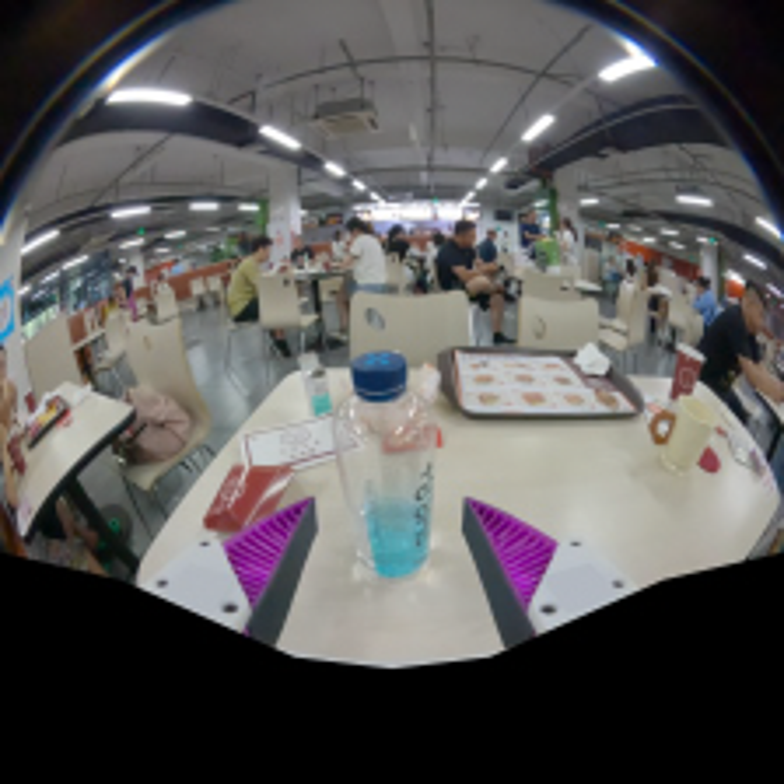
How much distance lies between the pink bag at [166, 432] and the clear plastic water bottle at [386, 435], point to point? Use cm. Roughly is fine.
101 cm
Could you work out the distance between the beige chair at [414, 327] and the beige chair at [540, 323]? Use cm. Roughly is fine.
37 cm
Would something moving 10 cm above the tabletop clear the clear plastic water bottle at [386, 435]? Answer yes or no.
no
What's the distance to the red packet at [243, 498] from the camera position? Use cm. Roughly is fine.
29 cm
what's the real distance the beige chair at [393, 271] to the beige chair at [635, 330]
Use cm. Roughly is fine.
237 cm
